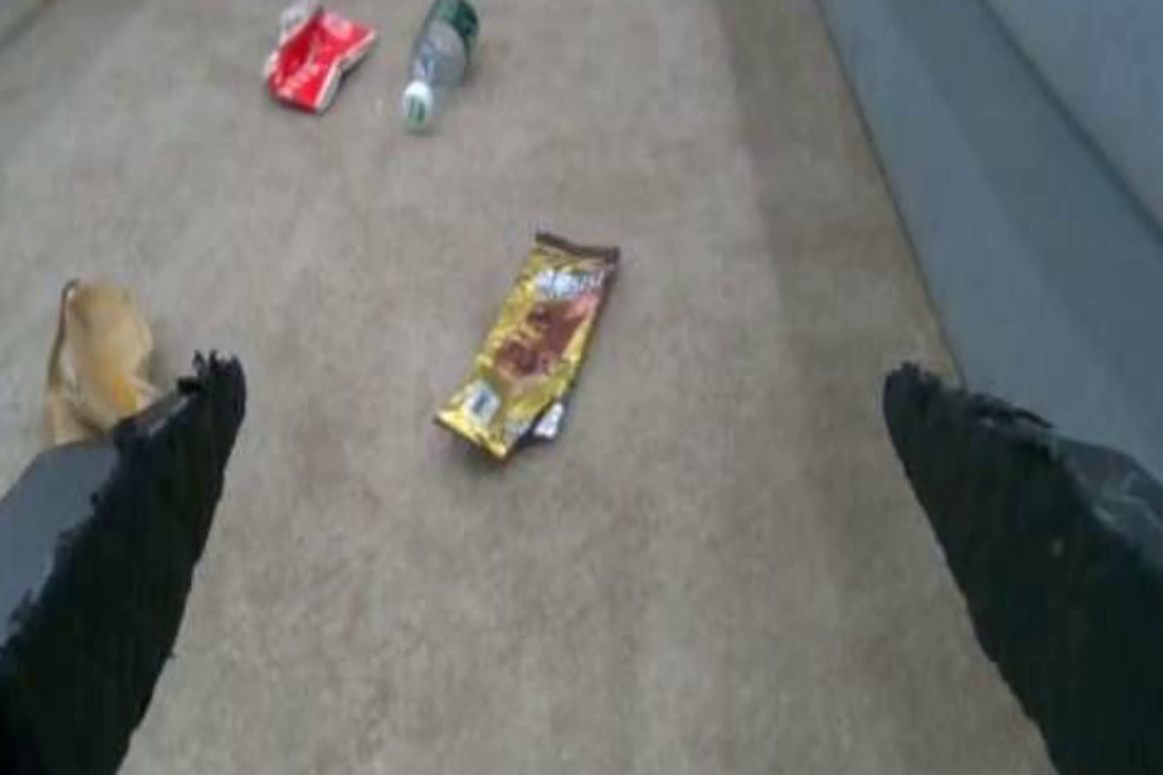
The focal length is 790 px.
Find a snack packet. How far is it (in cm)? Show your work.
Position in the image: (531, 342)
Edges: (496, 321), (580, 367)
Apparent size = √((580 − 496)² + (367 − 321)²) = 96 px
True size ≈ 7.4 cm
Depth = focal length × true size ÷ apparent size = 790 × 7.4 ÷ 96 = 60.9 cm
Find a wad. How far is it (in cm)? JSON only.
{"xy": [98, 352], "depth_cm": 57.4}
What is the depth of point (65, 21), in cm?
112.9
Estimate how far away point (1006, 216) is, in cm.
48.5
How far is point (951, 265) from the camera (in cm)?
57.0
